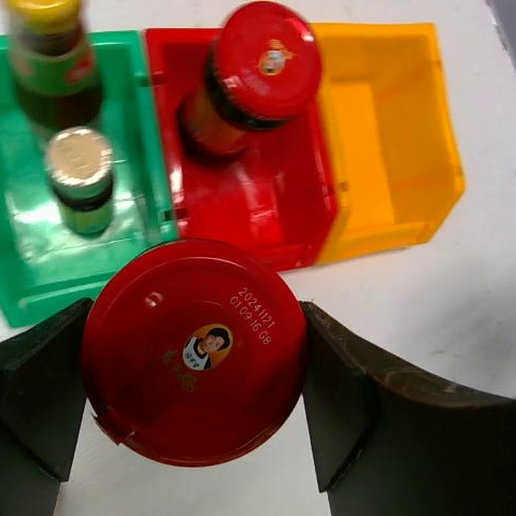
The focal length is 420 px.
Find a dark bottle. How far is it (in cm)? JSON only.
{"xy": [59, 88], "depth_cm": 20.6}
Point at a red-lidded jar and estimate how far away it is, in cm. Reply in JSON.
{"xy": [261, 69], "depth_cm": 23.2}
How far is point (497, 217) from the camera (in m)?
0.45
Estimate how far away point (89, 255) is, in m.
0.33
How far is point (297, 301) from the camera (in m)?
0.12
